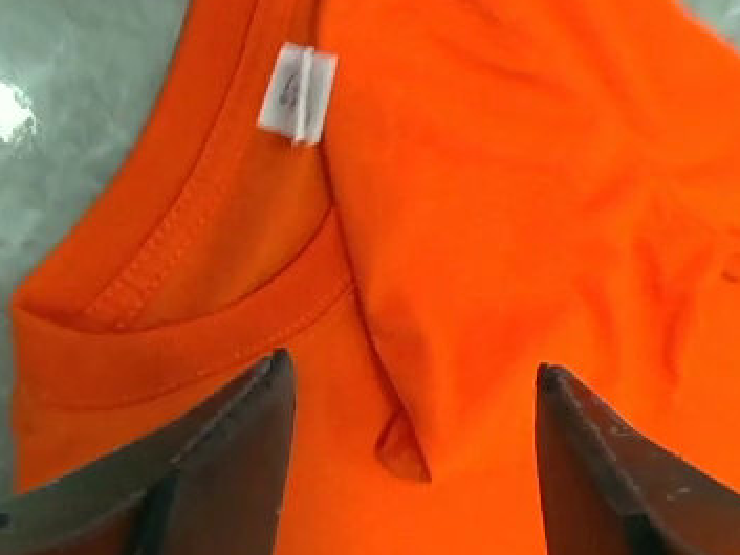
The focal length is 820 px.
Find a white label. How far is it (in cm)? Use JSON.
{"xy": [296, 97], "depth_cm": 24.0}
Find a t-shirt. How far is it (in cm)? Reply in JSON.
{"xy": [554, 176], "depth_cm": 30.3}
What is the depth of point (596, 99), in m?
0.309
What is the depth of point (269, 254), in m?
0.248
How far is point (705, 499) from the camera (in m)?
0.086
